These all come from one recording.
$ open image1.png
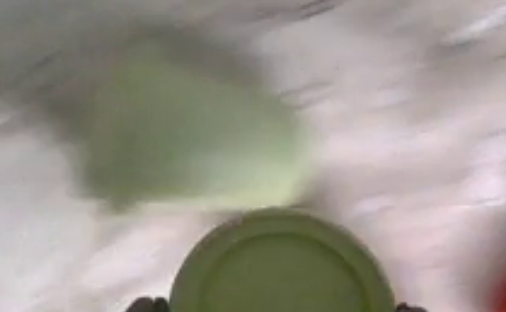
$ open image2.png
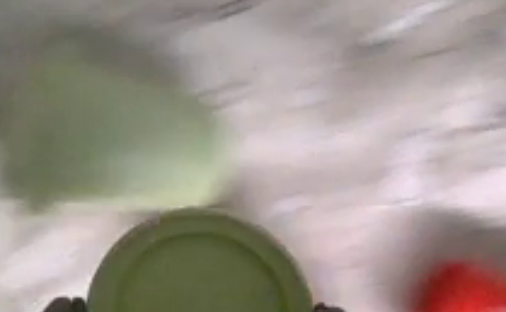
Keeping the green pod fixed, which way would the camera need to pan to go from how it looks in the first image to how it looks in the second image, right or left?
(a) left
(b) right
(b)
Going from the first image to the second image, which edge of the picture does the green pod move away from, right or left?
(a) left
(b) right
(b)
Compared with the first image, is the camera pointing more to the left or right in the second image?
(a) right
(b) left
(a)
